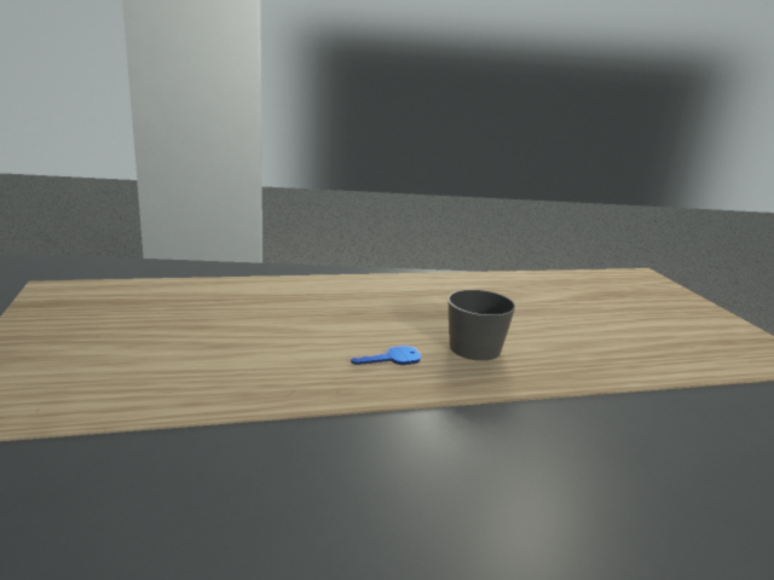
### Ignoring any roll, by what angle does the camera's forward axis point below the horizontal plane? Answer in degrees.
~22°

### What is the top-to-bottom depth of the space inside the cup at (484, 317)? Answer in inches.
~1.4 inches

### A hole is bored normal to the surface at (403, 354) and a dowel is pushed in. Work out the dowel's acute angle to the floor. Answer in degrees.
~89°

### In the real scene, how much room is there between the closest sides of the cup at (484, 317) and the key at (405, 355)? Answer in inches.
~1.2 inches

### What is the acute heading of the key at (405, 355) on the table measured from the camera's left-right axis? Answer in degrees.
~20°

